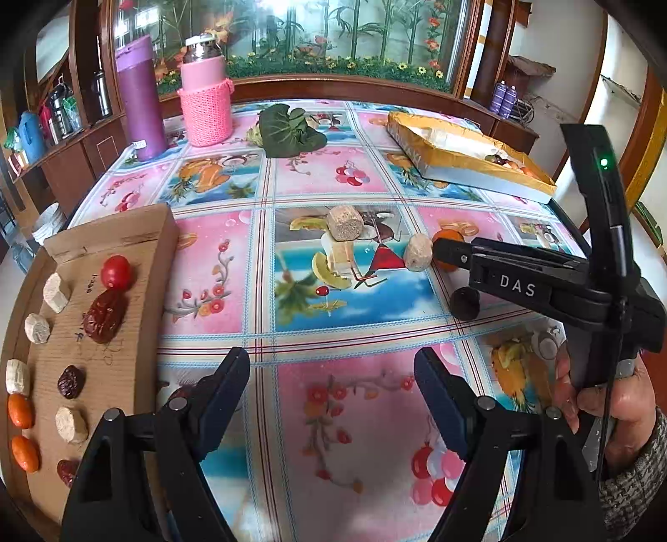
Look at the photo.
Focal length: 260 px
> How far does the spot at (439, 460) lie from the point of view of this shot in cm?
Approximately 11.7cm.
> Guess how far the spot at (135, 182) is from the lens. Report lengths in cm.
Approximately 27.1cm.
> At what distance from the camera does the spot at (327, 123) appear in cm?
Approximately 39.6cm.
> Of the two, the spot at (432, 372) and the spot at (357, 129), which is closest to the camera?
The spot at (432, 372).
